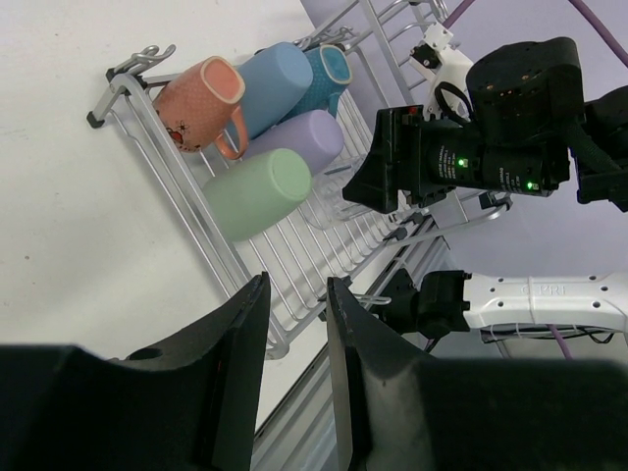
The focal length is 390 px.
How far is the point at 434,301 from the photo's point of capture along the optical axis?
535 mm

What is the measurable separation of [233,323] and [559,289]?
484 mm

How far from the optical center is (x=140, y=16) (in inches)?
18.23

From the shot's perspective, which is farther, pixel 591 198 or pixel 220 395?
pixel 591 198

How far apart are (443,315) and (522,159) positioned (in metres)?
0.278

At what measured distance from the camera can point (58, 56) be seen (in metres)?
0.385

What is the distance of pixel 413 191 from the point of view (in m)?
0.375

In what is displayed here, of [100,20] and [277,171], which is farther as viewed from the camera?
[100,20]

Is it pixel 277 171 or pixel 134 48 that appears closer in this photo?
pixel 277 171

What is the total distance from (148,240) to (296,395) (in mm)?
258

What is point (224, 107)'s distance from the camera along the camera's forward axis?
1.142 ft

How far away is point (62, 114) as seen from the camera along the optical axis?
0.373 meters

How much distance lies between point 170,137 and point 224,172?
6.1 centimetres

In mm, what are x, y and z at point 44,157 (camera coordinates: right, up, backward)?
(-249, 75, -353)

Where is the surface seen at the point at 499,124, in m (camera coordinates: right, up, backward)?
(0.137, 0.084, -0.280)

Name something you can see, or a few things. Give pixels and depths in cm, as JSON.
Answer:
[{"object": "teal mug", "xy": [329, 69], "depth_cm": 44.3}, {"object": "pale green mug", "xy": [260, 192], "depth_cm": 34.4}]

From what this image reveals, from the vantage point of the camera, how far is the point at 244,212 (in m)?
0.363

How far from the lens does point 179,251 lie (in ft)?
1.385
